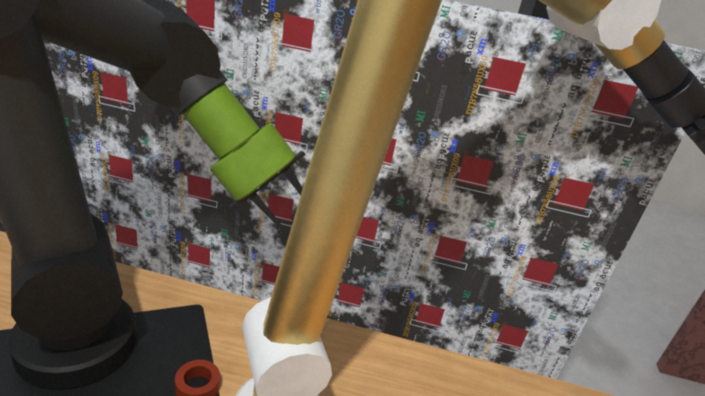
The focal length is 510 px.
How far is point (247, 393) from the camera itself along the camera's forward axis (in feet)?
1.901

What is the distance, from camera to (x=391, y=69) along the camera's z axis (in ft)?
1.210

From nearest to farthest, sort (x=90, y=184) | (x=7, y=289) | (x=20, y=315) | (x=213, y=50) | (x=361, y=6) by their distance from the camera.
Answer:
(x=361, y=6) → (x=20, y=315) → (x=213, y=50) → (x=7, y=289) → (x=90, y=184)

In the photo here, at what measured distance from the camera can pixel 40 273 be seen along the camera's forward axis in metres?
0.508

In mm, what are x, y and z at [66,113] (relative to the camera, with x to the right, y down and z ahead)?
(-506, -150, 903)

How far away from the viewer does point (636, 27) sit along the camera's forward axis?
1.746 ft

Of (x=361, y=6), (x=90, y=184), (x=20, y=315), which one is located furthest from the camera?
(x=90, y=184)

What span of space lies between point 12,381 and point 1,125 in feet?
1.053

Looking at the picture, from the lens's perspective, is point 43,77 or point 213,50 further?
point 213,50

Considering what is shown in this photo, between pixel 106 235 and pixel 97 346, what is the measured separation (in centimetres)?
13.1

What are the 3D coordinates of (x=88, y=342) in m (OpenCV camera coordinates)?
(-0.310, 0.170, 0.600)

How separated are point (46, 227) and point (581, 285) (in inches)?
30.71

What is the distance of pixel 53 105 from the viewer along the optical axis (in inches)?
18.45

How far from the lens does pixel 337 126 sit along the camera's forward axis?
0.395m

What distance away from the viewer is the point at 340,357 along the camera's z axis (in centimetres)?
69.1

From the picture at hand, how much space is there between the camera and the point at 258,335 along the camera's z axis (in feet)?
1.675

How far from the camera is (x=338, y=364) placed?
2.230 ft

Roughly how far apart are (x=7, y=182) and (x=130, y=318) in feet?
0.806

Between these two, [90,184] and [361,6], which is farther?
[90,184]

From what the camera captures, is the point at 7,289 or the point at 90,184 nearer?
the point at 7,289

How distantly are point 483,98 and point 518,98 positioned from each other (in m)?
0.048

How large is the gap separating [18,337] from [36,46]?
0.353m

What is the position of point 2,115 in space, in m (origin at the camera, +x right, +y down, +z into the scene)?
(-0.299, -0.070, 0.436)
